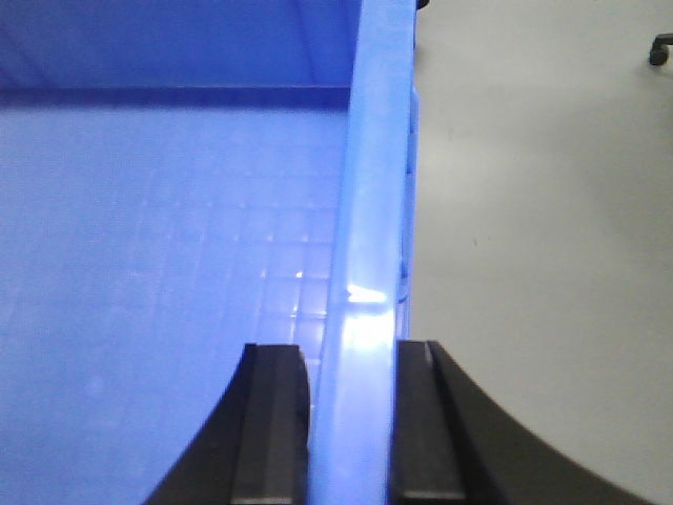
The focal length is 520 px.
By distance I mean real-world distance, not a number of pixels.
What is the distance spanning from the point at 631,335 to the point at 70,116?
1.133m

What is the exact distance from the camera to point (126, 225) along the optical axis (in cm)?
30.6

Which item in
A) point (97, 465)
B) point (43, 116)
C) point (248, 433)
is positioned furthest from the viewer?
point (43, 116)

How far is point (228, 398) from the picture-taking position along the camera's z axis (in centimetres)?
9.6

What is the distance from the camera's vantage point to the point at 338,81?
12.81 inches

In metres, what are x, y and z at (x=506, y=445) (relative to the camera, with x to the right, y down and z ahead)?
(0.024, 0.030, 0.076)

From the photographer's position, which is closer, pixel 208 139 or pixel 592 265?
pixel 208 139

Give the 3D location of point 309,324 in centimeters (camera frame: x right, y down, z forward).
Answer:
(-1.6, 5.1, 29.7)

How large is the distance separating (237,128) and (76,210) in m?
0.112

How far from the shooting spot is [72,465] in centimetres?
26.2

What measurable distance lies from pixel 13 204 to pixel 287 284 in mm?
176

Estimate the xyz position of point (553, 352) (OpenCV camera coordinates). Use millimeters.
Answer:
(452, 248, 1100)

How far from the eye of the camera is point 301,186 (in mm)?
302

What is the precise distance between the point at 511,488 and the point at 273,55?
282mm

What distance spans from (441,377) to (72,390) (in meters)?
0.243

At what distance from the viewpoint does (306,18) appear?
32.1 cm

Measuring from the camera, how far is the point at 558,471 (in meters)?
0.069

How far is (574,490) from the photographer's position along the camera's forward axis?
0.212ft

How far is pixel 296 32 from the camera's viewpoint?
1.060ft

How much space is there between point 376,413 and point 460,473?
30mm

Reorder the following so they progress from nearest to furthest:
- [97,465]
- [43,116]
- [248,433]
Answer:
[248,433] → [97,465] → [43,116]

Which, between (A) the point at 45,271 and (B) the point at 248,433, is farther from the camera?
(A) the point at 45,271

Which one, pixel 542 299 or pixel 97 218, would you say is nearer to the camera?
pixel 97 218
